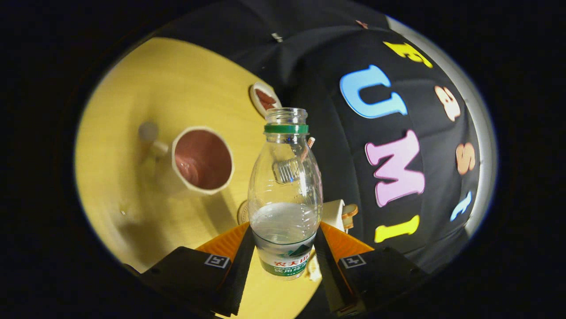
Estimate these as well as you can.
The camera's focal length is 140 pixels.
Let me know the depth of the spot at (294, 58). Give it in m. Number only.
0.647
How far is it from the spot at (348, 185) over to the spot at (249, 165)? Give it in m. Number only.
0.467
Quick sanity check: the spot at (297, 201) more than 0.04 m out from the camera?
Yes.
